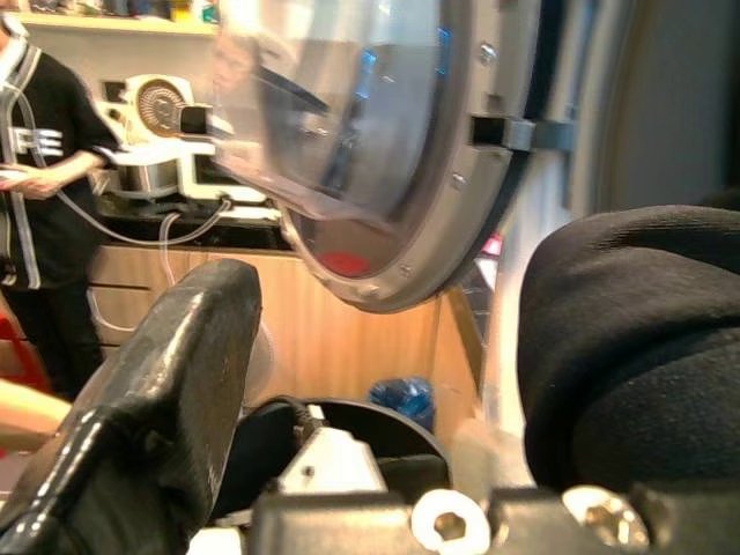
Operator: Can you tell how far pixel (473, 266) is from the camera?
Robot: Approx. 30.8 cm
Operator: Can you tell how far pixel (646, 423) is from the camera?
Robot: Approx. 7.0 cm
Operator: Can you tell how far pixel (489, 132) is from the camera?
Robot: Approx. 26.3 cm
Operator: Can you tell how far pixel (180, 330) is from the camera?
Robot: Approx. 6.3 cm
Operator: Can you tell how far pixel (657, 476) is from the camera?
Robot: Approx. 6.8 cm
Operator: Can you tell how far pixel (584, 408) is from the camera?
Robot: Approx. 8.0 cm
